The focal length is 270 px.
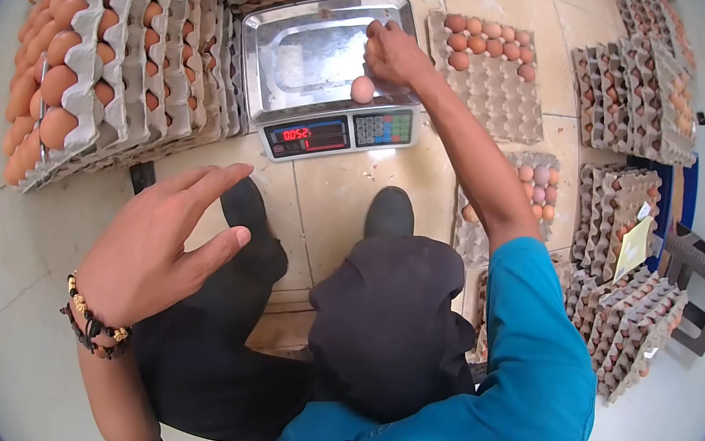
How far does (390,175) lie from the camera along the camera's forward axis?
59.4 cm

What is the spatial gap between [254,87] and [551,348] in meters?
0.567

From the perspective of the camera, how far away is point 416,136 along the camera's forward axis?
54.2 centimetres

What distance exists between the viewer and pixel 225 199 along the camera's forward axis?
55.9 cm

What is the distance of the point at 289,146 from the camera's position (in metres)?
0.533

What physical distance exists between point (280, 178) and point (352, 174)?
162mm

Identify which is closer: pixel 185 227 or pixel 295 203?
pixel 185 227

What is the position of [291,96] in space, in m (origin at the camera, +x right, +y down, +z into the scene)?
(-0.111, -0.224, 0.446)

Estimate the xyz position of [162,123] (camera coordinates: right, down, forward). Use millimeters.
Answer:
(-243, -122, 266)

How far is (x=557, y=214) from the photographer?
2.075ft

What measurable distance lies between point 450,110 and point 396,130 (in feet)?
0.672

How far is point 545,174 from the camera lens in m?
0.542

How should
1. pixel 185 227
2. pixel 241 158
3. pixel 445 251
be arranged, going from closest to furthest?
pixel 185 227
pixel 445 251
pixel 241 158

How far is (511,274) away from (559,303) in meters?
0.061

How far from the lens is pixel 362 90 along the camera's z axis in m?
0.426

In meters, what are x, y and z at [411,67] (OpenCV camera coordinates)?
(0.085, -0.219, 0.340)

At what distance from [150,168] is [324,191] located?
0.485 metres

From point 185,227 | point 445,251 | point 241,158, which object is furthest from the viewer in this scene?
point 241,158

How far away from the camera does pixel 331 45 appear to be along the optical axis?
42.3 cm

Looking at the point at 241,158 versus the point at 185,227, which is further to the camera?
the point at 241,158

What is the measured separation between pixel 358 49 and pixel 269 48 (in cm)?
16.8

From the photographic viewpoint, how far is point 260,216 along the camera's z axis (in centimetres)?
55.0
